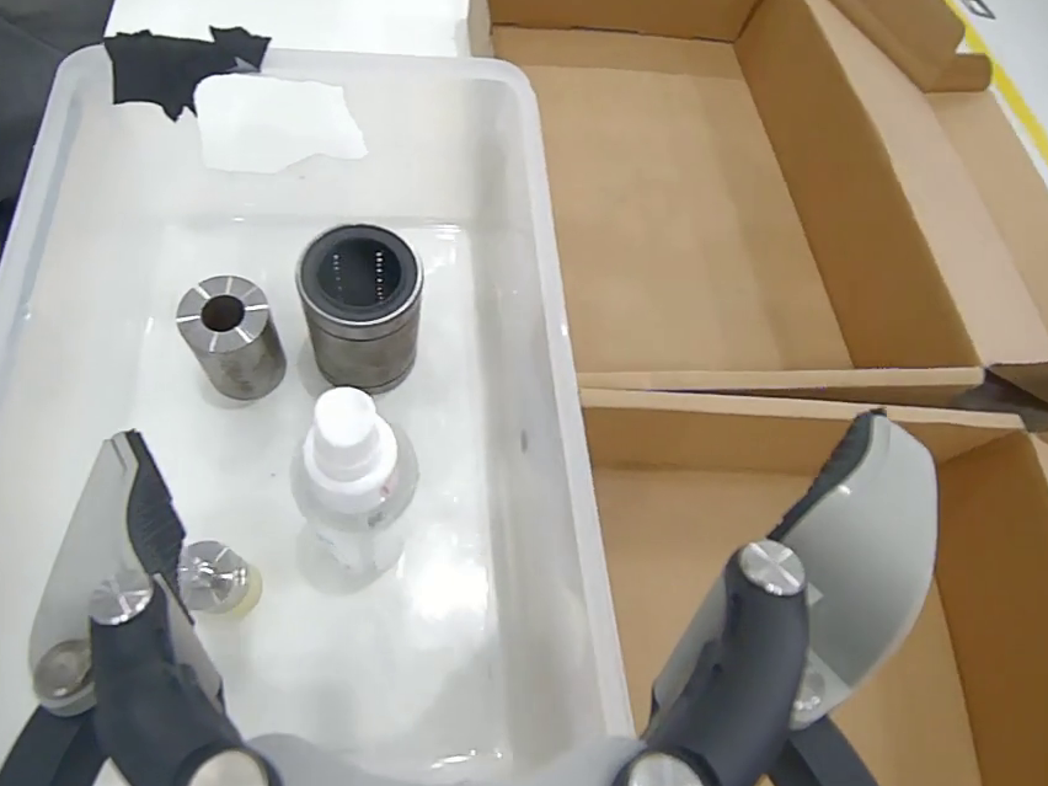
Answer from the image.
Not the length, the width: how wide is the shiny steel bushing seen at (223,316)?
A: 0.8 in
B: 0.4 in
C: 2.4 in
D: 1.4 in
Answer: D
how big is the shiny steel bushing seen at (223,316) lengthwise
A: 5.0 in
B: 10.8 in
C: 2.3 in
Answer: C
Let me know the depth of the shiny steel bushing seen at (223,316).
A: 10.2 in
B: 7.2 in
Answer: A
